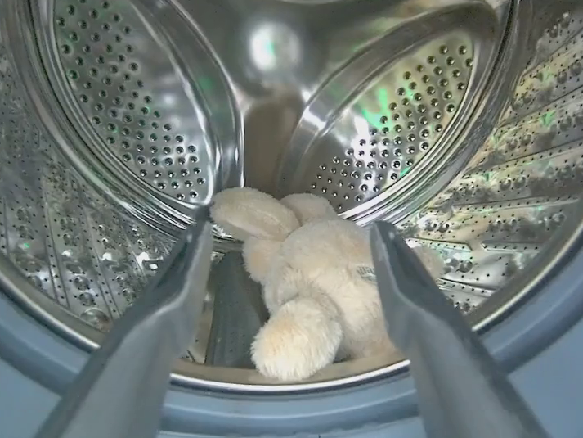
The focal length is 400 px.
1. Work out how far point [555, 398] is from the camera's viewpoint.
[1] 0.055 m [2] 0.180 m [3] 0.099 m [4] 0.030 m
2
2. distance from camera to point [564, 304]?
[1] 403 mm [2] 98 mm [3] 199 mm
3
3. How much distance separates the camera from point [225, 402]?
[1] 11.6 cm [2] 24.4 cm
2
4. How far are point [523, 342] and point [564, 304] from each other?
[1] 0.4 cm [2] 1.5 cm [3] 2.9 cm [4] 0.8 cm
3
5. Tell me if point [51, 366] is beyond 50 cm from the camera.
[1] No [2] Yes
1
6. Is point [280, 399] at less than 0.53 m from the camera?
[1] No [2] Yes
2
